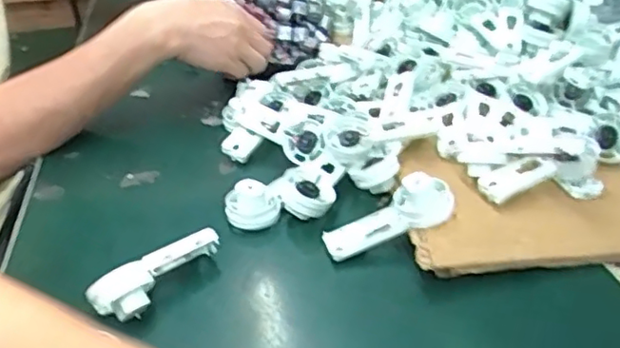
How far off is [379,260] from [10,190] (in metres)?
0.572

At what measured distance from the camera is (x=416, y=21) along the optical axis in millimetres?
714

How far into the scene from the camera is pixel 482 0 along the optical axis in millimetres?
710

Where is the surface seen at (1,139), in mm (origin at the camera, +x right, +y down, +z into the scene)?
(-283, -32, 580)

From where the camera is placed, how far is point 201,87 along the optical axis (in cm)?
78.1

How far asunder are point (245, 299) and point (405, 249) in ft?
0.375

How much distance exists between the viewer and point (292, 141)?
561mm

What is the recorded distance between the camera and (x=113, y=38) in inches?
23.74

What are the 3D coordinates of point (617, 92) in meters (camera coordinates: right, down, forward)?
(0.269, -0.071, 0.554)

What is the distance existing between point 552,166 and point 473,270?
109mm

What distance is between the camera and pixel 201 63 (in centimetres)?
65.2

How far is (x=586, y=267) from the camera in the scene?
41.2cm

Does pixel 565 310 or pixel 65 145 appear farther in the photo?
pixel 65 145

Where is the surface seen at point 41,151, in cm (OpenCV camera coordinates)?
(-25.6, -2.1, 60.4)

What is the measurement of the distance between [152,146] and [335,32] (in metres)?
0.307

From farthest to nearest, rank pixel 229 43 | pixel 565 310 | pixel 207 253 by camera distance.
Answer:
pixel 229 43 → pixel 207 253 → pixel 565 310

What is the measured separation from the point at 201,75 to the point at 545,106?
0.422 meters

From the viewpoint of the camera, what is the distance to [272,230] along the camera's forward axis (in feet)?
1.561

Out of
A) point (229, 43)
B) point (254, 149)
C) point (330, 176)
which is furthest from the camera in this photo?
point (229, 43)

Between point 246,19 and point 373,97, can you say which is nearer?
point 373,97

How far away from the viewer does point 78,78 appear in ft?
1.990

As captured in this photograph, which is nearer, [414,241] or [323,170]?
[414,241]

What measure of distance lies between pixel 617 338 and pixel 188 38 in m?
0.454
